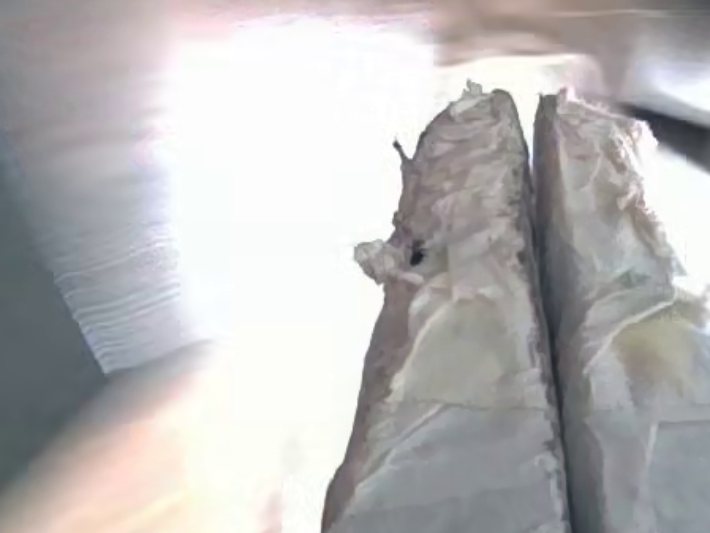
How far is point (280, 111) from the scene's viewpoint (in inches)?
18.67

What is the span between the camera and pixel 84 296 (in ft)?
1.434

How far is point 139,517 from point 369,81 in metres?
0.256

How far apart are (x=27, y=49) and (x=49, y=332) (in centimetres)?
12.8

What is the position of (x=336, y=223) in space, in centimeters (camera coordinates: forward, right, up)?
(55.0, -0.9, 2.4)

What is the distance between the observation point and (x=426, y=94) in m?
0.534

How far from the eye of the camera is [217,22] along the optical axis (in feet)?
1.364

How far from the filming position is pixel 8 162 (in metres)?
0.373

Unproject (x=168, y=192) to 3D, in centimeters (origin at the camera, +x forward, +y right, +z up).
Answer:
(44.4, -7.9, 3.3)

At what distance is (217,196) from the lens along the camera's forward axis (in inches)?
18.61

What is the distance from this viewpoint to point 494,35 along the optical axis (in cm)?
56.5

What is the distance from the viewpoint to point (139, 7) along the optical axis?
38.3cm

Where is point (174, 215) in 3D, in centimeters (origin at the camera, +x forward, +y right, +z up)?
(45.6, -7.8, 2.3)

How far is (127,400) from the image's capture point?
1.623 ft
